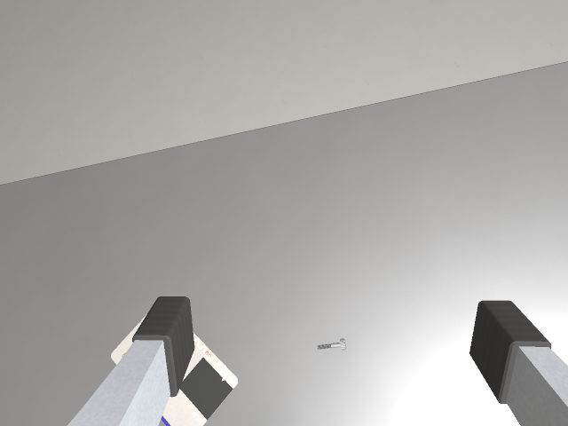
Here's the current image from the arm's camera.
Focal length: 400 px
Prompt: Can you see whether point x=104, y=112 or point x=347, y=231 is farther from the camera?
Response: Point x=104, y=112.

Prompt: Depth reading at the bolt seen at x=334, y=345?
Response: 25.9cm.

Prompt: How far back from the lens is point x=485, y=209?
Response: 27.8cm.

